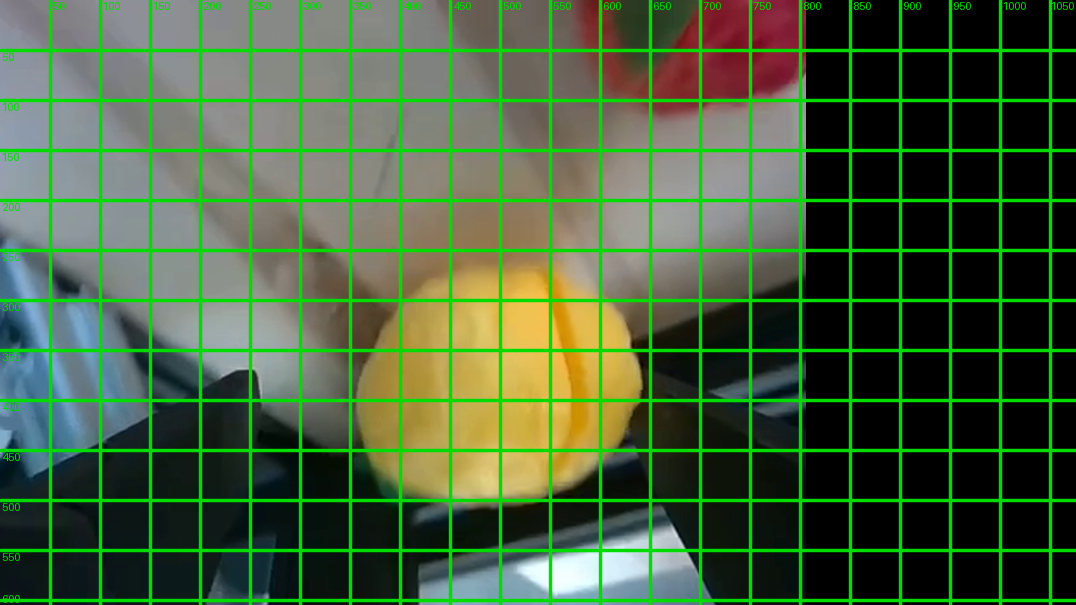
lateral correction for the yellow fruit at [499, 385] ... right 6 mm
